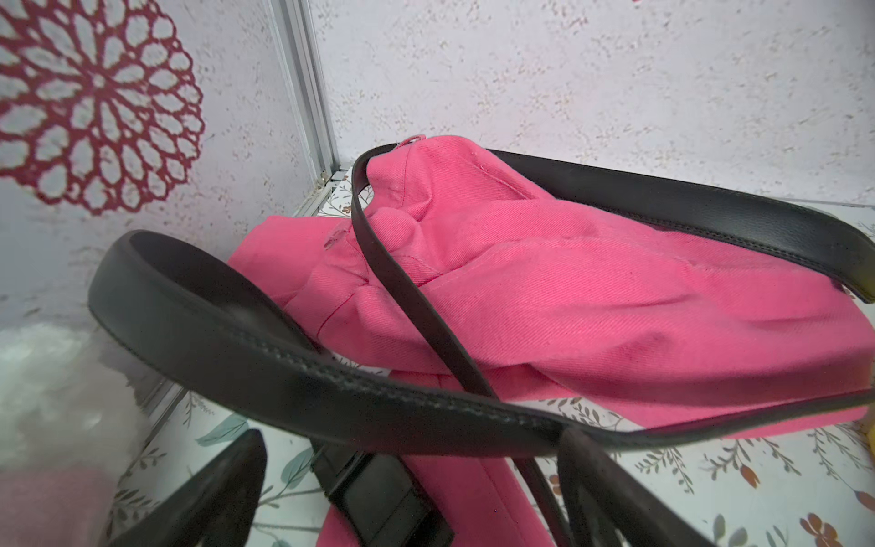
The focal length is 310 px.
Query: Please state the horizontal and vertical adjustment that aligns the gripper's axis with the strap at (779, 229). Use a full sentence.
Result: To line the gripper up with the strap at (779, 229) in its own frame, it should move 23.0 cm right and 2.3 cm up.
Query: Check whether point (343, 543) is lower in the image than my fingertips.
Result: Yes.
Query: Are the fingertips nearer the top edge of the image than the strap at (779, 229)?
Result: No.
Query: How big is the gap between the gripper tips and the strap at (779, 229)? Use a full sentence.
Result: From the end effector fingertips to the strap at (779, 229) it is 26.1 cm.
